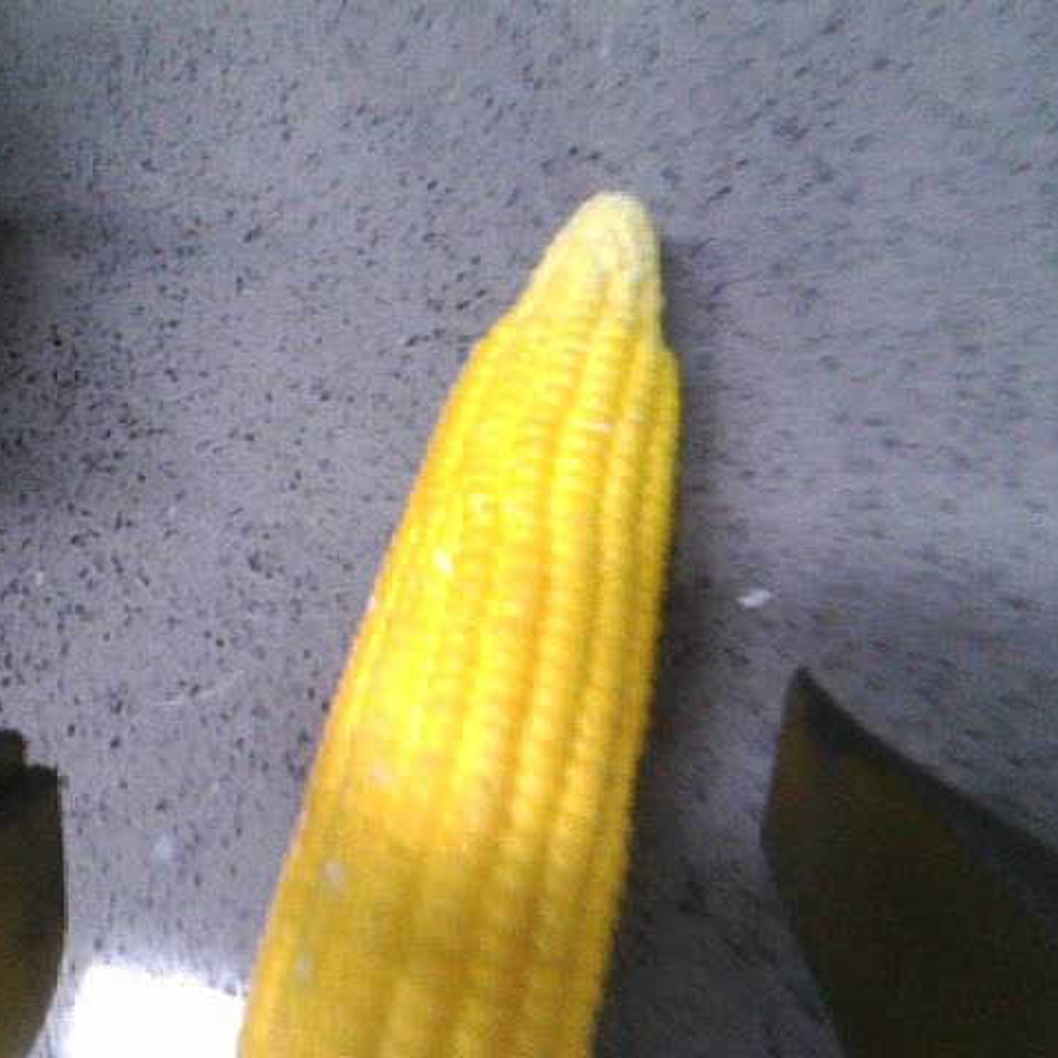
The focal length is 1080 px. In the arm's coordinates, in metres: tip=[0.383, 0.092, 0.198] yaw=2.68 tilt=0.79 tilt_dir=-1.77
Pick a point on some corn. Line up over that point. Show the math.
Corn: pixel (444, 915)
Where the gripper would land: (488, 840)
Error right in the picture ≈ -0.007 m
Error up in the picture ≈ -0.009 m
Picture right, in the arm's axes = (cos(yaw), sin(yaw)) = (cos(2.68), sin(2.68)) = (-0.895, 0.445)
Picture up, in the arm's axes = (-sin(yaw), cos(yaw)) = (-0.445, -0.895)
Move = error right · picture right + error up · picture up = -0.007 · (-0.895, 0.445) + (-0.009) · (-0.445, -0.895) = (0.010, 0.005) m
Target = tip + move = (0.383, 0.092) + (0.010, 0.005) = (0.393, 0.097) m
Length of the move = √(0.010² + 0.005²) = 0.011 m
Lined up already (within 0.02 m)? 0.011 < 0.02, so yes
